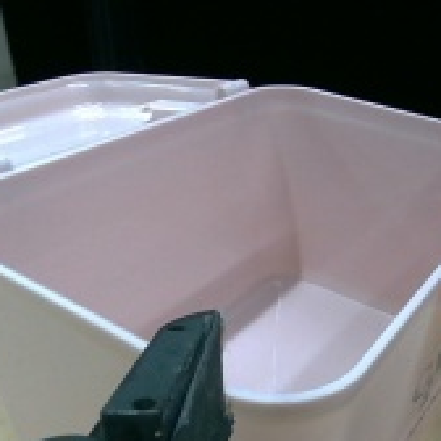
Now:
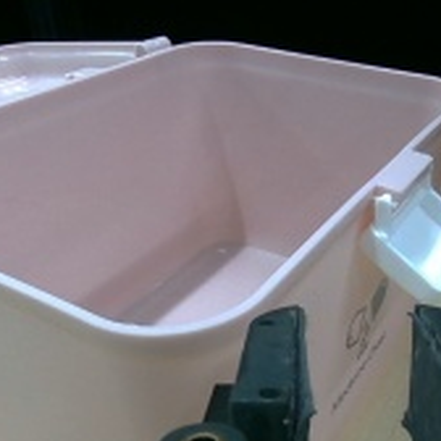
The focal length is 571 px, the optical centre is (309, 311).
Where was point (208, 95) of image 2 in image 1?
[279, 136]
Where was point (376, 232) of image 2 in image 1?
out of view
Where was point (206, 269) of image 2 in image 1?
[262, 301]
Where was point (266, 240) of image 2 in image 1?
[320, 275]
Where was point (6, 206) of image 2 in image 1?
[91, 237]
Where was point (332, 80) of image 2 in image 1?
[403, 130]
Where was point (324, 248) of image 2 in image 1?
[415, 316]
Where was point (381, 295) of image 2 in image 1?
out of view
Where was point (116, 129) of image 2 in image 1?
[194, 167]
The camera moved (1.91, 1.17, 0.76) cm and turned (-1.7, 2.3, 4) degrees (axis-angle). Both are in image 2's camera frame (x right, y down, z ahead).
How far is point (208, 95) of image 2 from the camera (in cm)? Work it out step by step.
Same point in image 1: (279, 136)
Lens distortion: small
Without the rotation = (279, 136) rotated by (1.7, -2.3, -4) degrees = (243, 120)
Disparity in x = 243 - 208 = 35 px
Pixels from centre = 243 - 309 = -66 px
Depth = (focal length * move right - pixels from centre * move ahead) / disparity = (571 * 1.91 - (-66) * 0.76) / 35 = (1090.61 - (-50.16)) / 35 = 1140.77 / 35 = 32.6 cm
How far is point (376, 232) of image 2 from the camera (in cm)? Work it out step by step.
Same point in image 1: out of view, so can't triangulate
Depth ~ 17.2 cm
